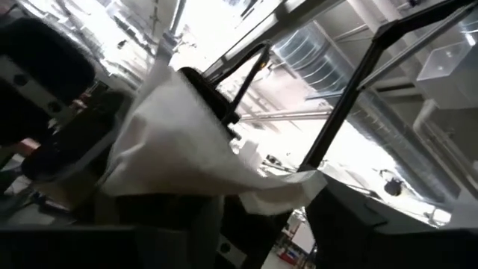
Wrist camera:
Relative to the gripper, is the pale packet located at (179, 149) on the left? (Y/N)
Y.

